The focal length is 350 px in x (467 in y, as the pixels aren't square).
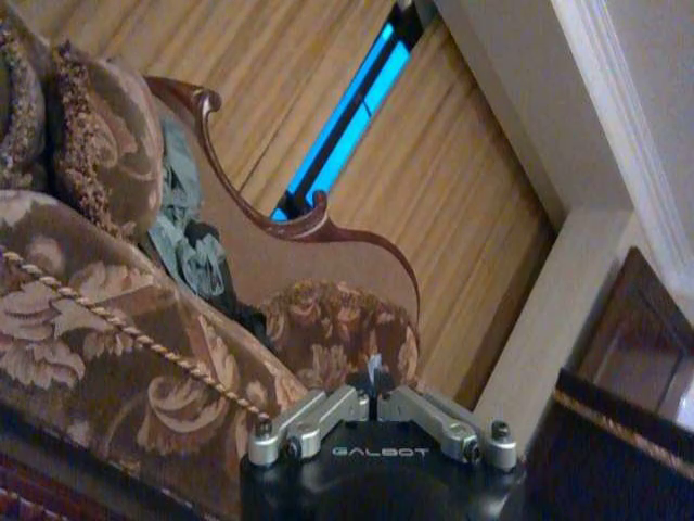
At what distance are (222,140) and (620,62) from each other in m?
2.42

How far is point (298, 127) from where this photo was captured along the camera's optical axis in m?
2.16

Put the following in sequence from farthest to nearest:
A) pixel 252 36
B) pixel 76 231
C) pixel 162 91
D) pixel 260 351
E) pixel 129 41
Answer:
pixel 252 36 > pixel 129 41 > pixel 162 91 > pixel 260 351 > pixel 76 231

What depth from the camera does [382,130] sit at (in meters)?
2.47

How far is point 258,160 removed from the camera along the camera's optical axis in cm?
209.0

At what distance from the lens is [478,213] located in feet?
9.74

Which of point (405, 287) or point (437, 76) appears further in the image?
point (437, 76)

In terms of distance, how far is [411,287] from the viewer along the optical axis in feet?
6.93

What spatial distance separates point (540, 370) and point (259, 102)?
7.696 feet

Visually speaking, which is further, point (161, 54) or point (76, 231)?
point (161, 54)

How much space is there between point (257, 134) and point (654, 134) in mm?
2521

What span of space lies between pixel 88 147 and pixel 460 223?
2.65m

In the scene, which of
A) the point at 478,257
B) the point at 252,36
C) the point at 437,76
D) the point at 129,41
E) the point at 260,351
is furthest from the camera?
the point at 478,257

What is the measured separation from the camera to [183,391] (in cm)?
61.7

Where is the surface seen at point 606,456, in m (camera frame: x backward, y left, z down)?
(-0.530, -0.388, 0.218)

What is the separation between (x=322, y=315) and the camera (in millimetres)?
1436

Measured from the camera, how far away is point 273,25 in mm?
2051

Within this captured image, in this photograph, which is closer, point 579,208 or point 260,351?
point 260,351

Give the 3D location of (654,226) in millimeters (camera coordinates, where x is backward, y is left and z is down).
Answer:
(-2603, -2262, -216)

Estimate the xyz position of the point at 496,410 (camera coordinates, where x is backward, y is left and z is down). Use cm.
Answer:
(-262.9, -108.7, 81.8)

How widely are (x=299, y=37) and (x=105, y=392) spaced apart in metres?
1.95

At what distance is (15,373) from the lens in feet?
1.66

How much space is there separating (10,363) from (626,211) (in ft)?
10.75
